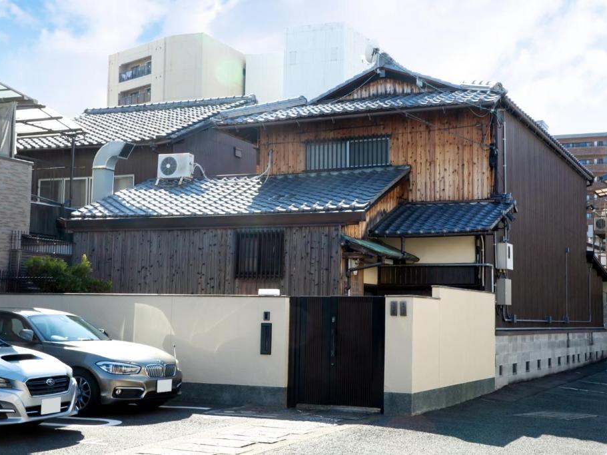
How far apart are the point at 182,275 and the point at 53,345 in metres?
6.08

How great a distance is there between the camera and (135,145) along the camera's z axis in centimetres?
2346

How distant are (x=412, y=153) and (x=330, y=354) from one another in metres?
8.27

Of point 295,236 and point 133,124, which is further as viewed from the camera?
point 133,124

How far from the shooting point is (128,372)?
11256 millimetres

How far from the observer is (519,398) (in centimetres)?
1547

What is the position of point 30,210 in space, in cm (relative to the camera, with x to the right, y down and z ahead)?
(-686, -42, 1946)

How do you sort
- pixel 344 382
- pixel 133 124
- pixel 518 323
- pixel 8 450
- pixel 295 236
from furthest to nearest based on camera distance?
1. pixel 133 124
2. pixel 518 323
3. pixel 295 236
4. pixel 344 382
5. pixel 8 450

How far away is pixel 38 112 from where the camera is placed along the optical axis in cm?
2125

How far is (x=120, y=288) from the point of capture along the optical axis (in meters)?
17.9

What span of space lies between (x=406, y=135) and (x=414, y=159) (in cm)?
64

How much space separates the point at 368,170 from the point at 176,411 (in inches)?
361

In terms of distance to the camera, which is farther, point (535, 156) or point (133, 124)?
point (133, 124)

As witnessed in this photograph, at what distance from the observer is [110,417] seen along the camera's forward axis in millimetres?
11226

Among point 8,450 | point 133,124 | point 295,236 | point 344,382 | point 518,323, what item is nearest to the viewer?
point 8,450

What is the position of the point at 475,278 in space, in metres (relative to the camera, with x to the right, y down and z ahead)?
(3.85, 1.14, 17.30)

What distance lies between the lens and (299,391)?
41.0ft

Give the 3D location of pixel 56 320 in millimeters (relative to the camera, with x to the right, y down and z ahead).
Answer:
(-3876, 1452, 12149)

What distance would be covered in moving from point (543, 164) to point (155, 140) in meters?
11.6

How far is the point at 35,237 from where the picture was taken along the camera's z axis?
18.7m

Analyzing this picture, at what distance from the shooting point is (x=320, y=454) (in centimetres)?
869

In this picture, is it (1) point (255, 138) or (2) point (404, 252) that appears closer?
(2) point (404, 252)

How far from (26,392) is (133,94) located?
4383cm
